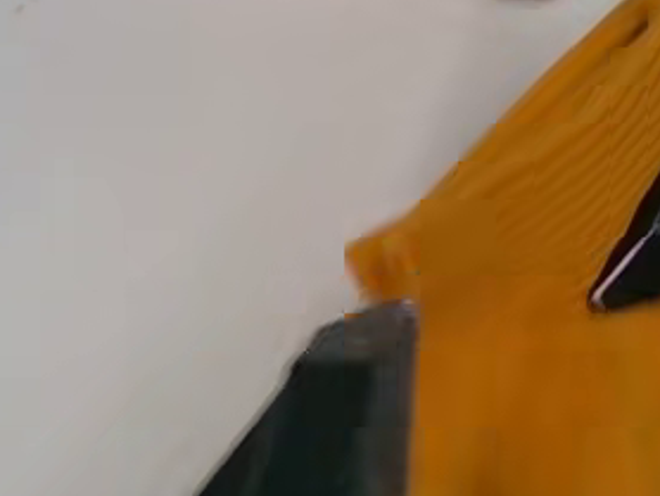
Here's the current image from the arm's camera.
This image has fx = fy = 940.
**Question:** By how much does the camera's distance to pixel (397, 157) exceed its distance to pixel (395, 319)? (Unit: centimeters) Return JSON.
**Answer:** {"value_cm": 19.4}

**Question:** Which has the lower depth value, pixel (264, 492) or pixel (480, 70)? Return JSON.
**Answer:** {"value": "pixel (264, 492)"}

**Question:** Between pixel (504, 27) and pixel (573, 81), which is nearer the lens? Return JSON.
**Answer:** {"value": "pixel (573, 81)"}

